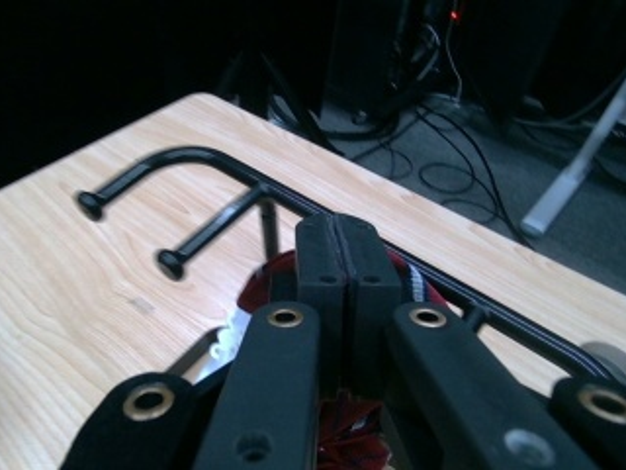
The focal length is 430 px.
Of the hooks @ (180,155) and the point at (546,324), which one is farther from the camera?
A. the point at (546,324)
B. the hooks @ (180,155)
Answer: A. the point at (546,324)
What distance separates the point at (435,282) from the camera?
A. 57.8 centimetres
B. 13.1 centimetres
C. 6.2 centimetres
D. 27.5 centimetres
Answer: B. 13.1 centimetres
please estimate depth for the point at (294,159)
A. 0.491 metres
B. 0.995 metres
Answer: A. 0.491 metres
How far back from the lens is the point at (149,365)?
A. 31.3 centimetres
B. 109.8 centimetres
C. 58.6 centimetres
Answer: A. 31.3 centimetres
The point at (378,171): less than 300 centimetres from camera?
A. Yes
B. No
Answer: A. Yes
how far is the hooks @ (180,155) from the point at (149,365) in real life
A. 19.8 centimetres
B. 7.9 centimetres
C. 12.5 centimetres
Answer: A. 19.8 centimetres
